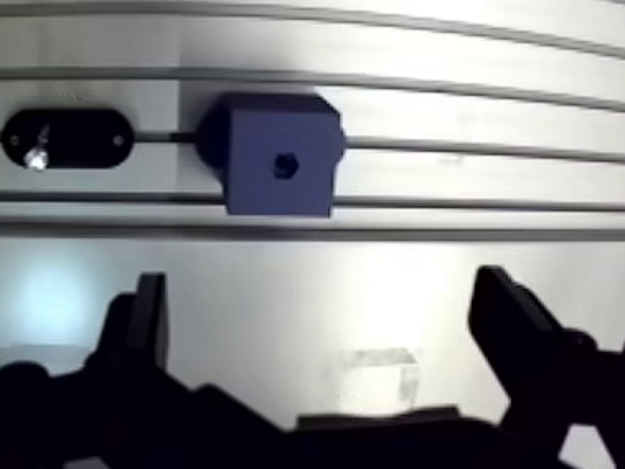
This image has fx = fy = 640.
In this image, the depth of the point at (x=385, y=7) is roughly 47 cm.
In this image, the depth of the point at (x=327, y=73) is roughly 48 cm.
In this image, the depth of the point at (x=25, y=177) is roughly 46 cm.
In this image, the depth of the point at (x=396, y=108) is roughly 50 cm.
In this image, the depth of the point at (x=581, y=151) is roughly 56 cm.
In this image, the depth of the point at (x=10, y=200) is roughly 47 cm.
